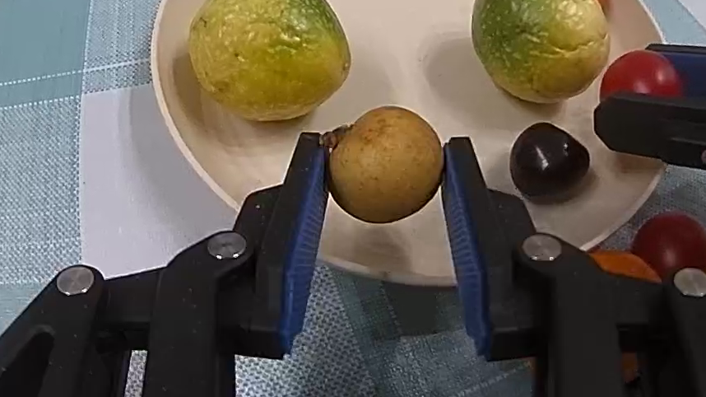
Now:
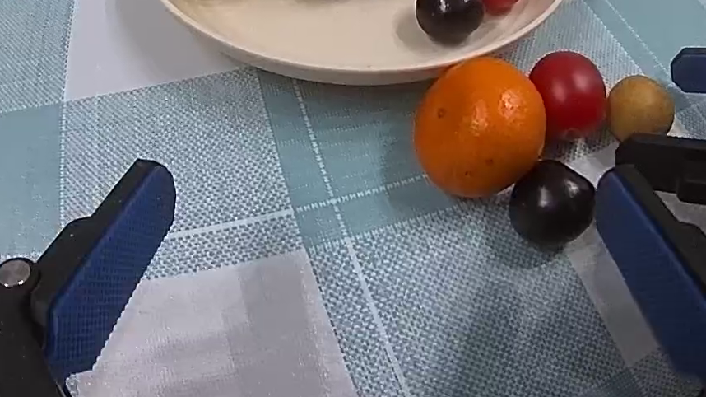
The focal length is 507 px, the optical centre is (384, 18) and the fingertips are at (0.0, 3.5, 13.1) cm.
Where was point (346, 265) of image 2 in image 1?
out of view
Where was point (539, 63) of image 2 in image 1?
[644, 227]
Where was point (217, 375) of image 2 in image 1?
out of view
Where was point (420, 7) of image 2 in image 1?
[513, 159]
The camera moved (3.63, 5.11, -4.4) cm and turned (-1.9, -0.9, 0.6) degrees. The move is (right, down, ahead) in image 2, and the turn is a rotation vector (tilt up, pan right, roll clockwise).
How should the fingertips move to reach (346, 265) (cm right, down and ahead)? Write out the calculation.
Match in image 1: out of view, so can't triangulate
Depth by eye ≈ 15.5 cm
Right of the camera ≈ -1.3 cm
Down from the camera ≈ 8.3 cm
From the fingertips = (right, down, depth) - fingertips = (-1.3, 8.3, 15.5) - (0.0, 3.5, 13.1) = (-1.3, 4.8, 2.4) cm
If I closed now, would that point be between the fingertips? no
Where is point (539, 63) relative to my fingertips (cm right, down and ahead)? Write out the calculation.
Match in image 1: (644, 227)
Lens distortion: too large to triangulate
Depth by eye ≈ 19.3 cm
Right of the camera ≈ 6.1 cm
Down from the camera ≈ 1.7 cm
From the fingertips = (right, down, depth) - fingertips = (6.1, 1.7, 19.3) - (0.0, 3.5, 13.1) = (6.1, -1.8, 6.2) cm
If I closed now, would that point be between the fingertips? no
